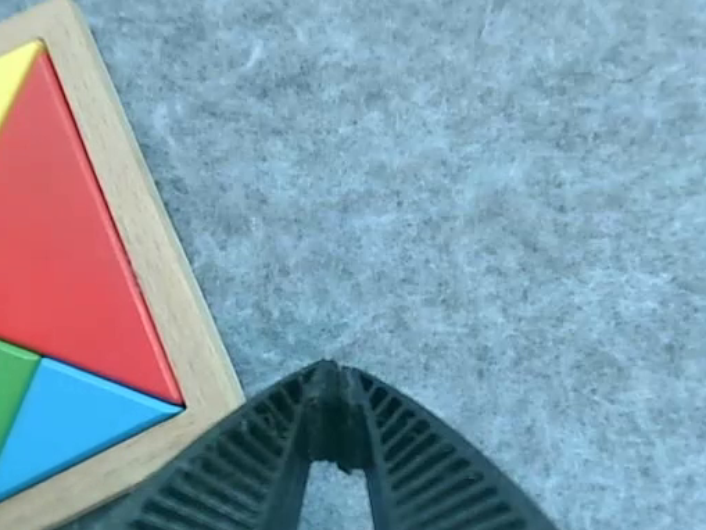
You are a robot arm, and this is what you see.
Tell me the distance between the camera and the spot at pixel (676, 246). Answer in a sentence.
I'd estimate 13.7 centimetres.

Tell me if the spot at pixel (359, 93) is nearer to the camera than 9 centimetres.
no

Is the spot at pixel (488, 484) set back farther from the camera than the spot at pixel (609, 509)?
no

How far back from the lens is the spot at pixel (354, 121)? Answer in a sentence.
I'd say 15.1 centimetres.

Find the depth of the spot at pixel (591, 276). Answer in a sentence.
The spot at pixel (591, 276) sits about 13.7 centimetres away.

